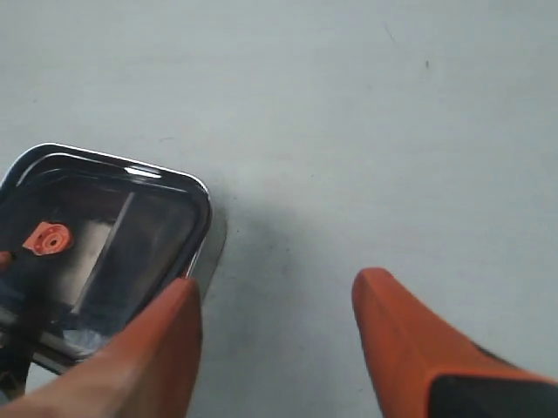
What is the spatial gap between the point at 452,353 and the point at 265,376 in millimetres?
284

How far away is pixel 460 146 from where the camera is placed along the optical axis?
1.221 ft

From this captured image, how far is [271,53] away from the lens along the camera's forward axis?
1.552 ft

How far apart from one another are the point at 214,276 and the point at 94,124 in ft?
0.797

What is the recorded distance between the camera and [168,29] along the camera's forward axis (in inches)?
20.93

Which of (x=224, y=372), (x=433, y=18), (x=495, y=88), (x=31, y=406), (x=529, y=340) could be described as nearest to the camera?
(x=31, y=406)

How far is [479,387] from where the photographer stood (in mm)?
65

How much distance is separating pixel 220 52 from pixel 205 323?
300mm

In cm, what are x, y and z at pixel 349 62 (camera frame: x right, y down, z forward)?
(7.3, -13.2, 44.1)

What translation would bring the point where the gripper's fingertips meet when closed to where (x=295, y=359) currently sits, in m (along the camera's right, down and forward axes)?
(0.012, 0.096, 0.213)

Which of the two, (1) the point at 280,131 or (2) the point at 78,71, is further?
(2) the point at 78,71

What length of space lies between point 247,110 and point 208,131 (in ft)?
0.151

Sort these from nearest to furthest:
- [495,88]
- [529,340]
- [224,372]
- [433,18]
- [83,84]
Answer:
[529,340] < [224,372] < [495,88] < [433,18] < [83,84]

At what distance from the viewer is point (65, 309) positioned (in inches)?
13.19

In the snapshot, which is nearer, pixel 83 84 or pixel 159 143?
pixel 159 143

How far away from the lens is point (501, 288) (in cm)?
31.7

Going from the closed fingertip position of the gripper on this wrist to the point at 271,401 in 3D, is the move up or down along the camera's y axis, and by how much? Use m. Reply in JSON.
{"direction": "down", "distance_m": 0.125}

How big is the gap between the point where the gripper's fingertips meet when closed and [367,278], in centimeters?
2.6

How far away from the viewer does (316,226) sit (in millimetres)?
374

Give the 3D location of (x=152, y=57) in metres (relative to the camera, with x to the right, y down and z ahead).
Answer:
(-0.151, -0.160, 0.517)

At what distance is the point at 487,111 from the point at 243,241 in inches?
9.60

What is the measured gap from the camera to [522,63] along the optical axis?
0.393 metres

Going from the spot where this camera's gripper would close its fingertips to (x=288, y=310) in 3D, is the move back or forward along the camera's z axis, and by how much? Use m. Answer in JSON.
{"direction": "forward", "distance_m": 0.230}

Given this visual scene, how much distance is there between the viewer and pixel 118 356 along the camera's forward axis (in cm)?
7.8

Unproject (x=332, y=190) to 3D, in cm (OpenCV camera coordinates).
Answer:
(4.9, 0.0, 38.5)

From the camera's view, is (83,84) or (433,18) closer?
(433,18)

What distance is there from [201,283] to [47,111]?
310 millimetres
